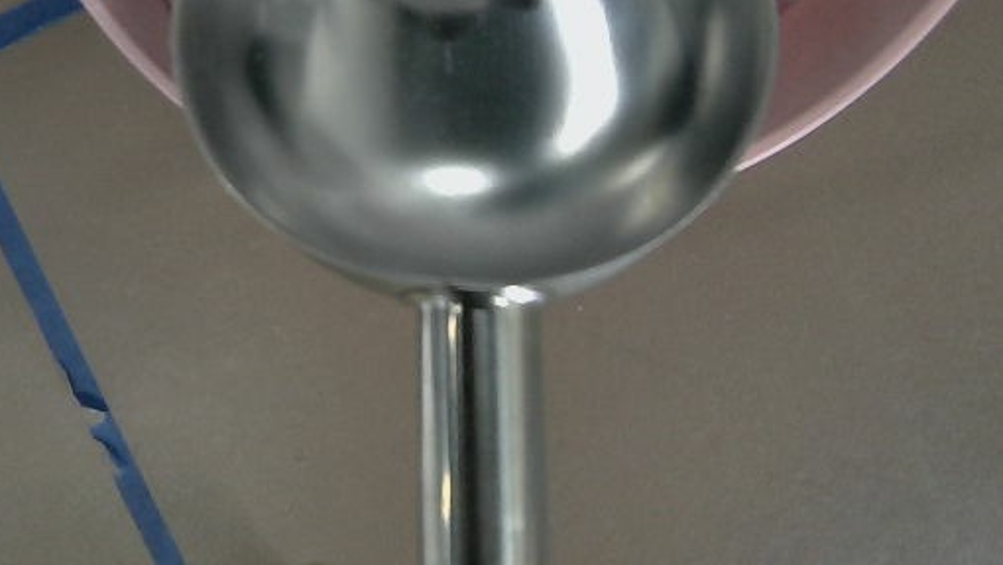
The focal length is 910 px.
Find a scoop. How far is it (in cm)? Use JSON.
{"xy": [484, 154], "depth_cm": 12.6}
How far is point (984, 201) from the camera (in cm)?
25.7
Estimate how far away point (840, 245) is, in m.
0.265
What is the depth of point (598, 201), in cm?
12.8
